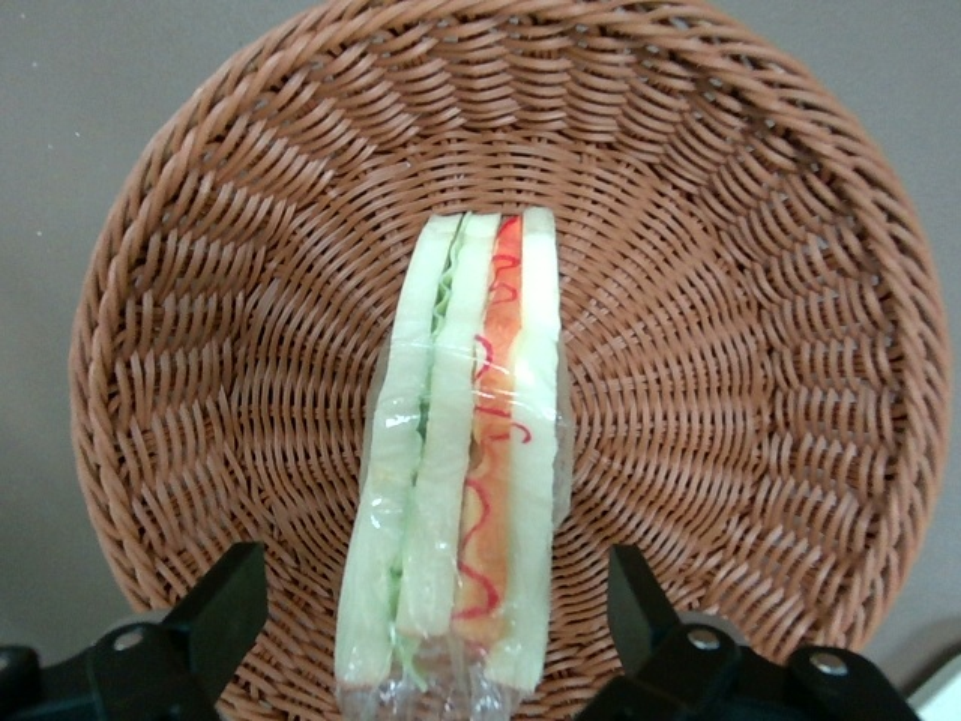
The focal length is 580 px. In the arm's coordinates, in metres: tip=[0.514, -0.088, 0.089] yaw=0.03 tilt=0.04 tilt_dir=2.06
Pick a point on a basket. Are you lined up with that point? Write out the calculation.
Basket: at (756, 337)
Going straight down, the gripper lands at: (441, 555)
Offset right in the image ≈ 0.120 m
Offset up in the image ≈ 0.053 m
Image right, in the arm's axes = (cos(yaw), sin(yaw)) = (cos(0.03), sin(0.03)) = (1.000, 0.030)
Image up, in the arm's axes = (-sin(yaw), cos(yaw)) = (-0.030, 1.000)
Move = offset right × image right + offset up × image up = 0.120 × (1.000, 0.030) + 0.053 × (-0.030, 1.000) = (0.118, 0.057) m
Target = tip + move = (0.514, -0.088) + (0.118, 0.057) = (0.632, -0.031) m
Distance to move = √(0.118² + 0.057²) = 0.131 m
Lined up (within 0.02 m)? 0.131 ≥ 0.02, so no
